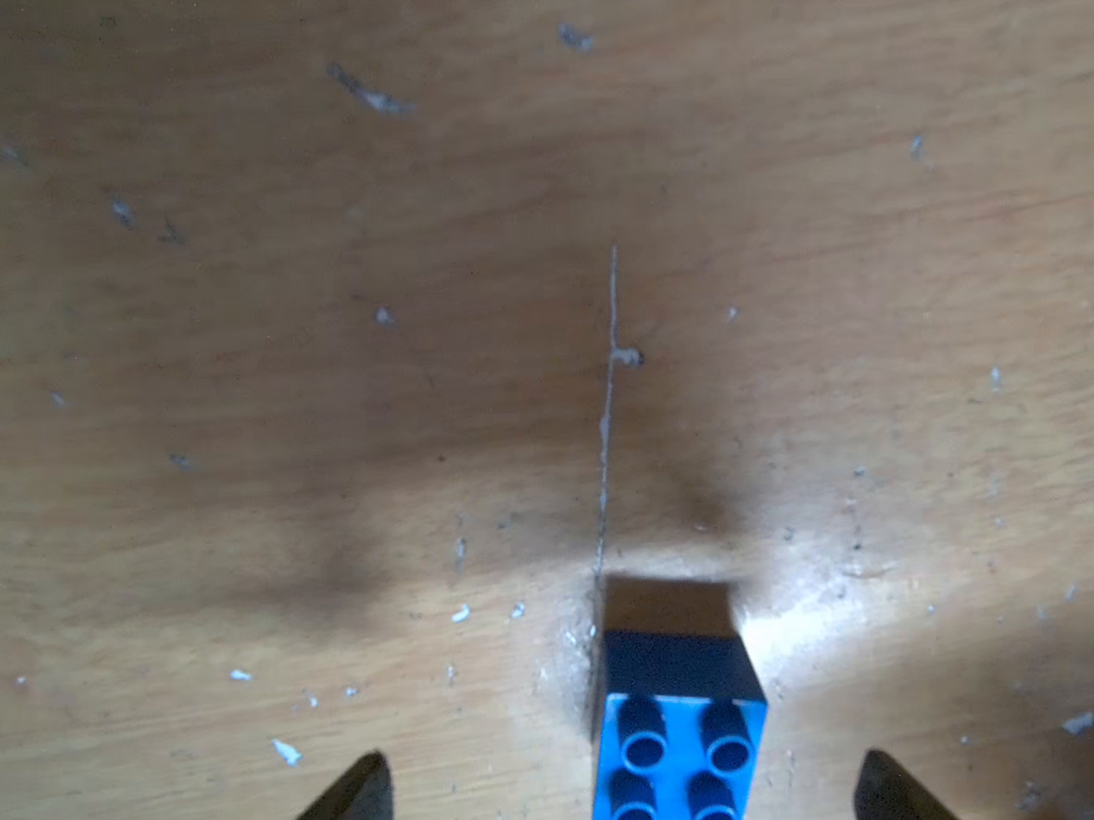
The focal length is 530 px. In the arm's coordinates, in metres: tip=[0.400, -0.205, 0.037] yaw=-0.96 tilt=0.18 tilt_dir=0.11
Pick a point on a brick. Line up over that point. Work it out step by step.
Brick: at (680, 768)
Where the gripper would land: (601, 742)
Offset right in the image ≈ 0.015 m
Offset up in the image ≈ -0.005 m
Image right, in the arm's axes = (cos(yaw), sin(yaw)) = (cos(-0.96), sin(-0.96)) = (0.574, -0.819)
Image up, in the arm's axes = (-sin(yaw), cos(yaw)) = (0.819, 0.574)
Move = offset right × image right + offset up × image up = 0.015 × (0.574, -0.819) + (-0.005) × (0.819, 0.574) = (0.005, -0.015) m
New position = tip + move = (0.400, -0.205) + (0.005, -0.015) = (0.405, -0.220) m
Distance to move = √(0.005² + (-0.015)²) = 0.016 m
Lined up before moving (within 0.02 m)? 0.016 < 0.02, so yes
